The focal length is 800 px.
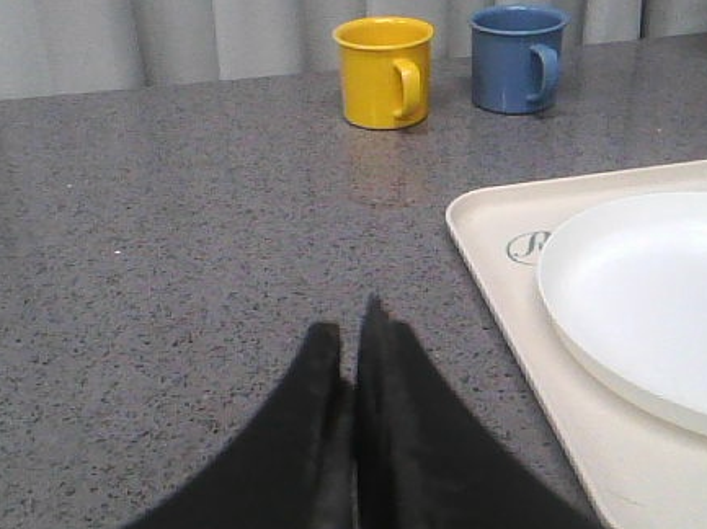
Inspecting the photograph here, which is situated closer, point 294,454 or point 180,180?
point 294,454

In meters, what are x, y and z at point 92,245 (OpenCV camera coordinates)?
(-0.156, -0.012, 0.482)

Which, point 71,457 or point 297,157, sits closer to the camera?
point 71,457

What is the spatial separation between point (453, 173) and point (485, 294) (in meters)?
0.157

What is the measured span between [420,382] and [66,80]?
2.235 feet

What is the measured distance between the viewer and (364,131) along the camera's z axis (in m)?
0.610

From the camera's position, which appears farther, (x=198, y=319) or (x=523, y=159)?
(x=523, y=159)

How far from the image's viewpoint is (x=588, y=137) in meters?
0.577

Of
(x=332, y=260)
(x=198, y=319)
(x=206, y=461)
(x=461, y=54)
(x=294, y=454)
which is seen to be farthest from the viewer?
(x=461, y=54)

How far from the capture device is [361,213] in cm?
50.0

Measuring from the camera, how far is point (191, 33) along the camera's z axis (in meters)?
0.711

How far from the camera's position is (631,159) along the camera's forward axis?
0.546 metres

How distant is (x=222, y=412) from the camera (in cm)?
35.5

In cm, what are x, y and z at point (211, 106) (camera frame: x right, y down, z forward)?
(-12.0, -13.3, 67.1)

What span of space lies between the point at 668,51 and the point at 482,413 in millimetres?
523

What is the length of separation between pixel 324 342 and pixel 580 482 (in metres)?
0.217

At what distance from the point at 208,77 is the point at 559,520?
70.8 cm

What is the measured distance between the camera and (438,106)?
0.644m

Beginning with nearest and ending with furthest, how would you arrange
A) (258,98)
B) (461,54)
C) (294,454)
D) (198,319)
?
(294,454) < (198,319) < (258,98) < (461,54)

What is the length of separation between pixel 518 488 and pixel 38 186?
539mm

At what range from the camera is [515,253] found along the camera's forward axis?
0.448 metres

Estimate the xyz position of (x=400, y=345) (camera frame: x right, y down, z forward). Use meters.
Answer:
(0.007, 0.011, 0.112)

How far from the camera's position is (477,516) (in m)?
0.071
